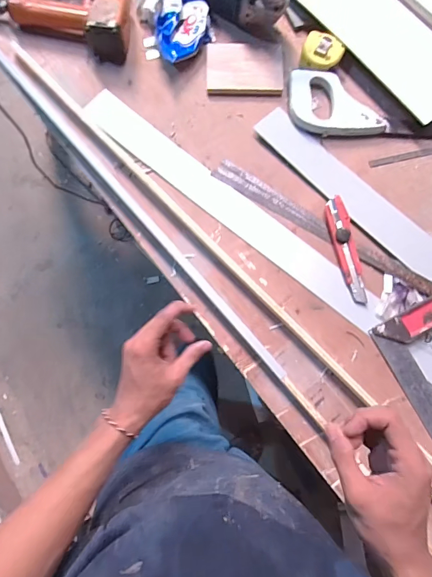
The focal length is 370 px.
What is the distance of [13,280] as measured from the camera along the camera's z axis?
56.36 inches

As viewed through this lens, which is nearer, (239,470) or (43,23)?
(239,470)

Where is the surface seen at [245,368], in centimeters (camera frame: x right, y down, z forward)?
(4.2, 11.5, 53.5)

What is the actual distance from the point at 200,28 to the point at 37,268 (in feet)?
3.61

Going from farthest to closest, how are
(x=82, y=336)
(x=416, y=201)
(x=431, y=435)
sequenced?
(x=82, y=336) → (x=416, y=201) → (x=431, y=435)

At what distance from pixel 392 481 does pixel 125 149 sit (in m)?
0.55

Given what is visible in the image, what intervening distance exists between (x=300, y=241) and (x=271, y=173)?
123mm

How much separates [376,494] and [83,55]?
744 millimetres

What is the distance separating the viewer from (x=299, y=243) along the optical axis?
57.7cm

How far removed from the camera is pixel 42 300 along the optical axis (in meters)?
1.42

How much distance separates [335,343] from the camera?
1.805 feet

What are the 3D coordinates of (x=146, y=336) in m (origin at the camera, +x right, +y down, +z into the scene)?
(-0.076, 0.053, 0.407)

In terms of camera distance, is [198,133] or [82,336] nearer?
[198,133]

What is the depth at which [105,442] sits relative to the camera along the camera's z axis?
0.38 m

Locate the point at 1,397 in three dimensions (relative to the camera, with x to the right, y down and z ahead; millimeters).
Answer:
(-769, 392, 1336)

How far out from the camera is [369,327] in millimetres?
550

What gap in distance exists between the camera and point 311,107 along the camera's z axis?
0.60 meters

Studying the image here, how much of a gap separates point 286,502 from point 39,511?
259 mm

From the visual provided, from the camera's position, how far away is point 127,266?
1377 mm

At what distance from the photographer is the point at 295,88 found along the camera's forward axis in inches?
23.83

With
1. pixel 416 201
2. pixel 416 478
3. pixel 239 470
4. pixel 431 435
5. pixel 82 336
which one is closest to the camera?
pixel 416 478

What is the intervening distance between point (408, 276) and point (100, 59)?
0.61m
